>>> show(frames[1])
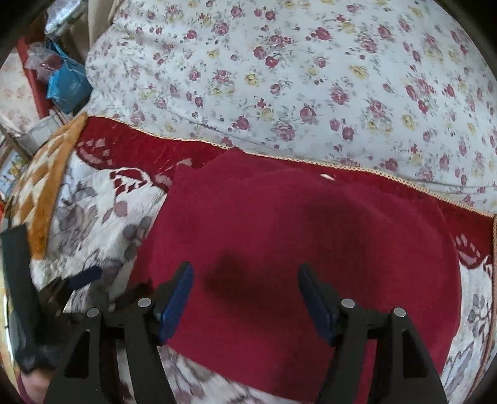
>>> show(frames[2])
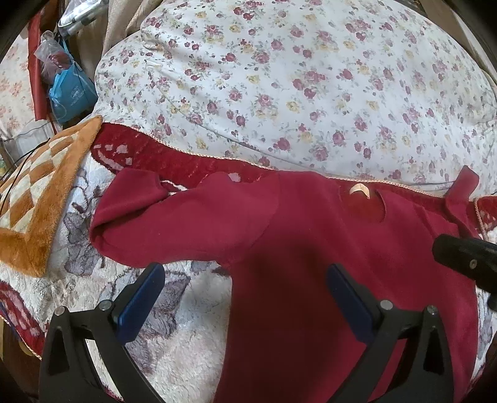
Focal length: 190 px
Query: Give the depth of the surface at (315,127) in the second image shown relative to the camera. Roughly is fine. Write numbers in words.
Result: Three hundred twenty-four millimetres
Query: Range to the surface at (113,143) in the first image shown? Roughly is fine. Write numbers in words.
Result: Three hundred thirty-eight millimetres
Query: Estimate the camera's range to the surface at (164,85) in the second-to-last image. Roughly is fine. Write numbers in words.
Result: Three hundred five millimetres
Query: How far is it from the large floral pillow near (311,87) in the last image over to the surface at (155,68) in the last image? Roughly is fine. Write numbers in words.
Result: Three hundred ninety-one millimetres
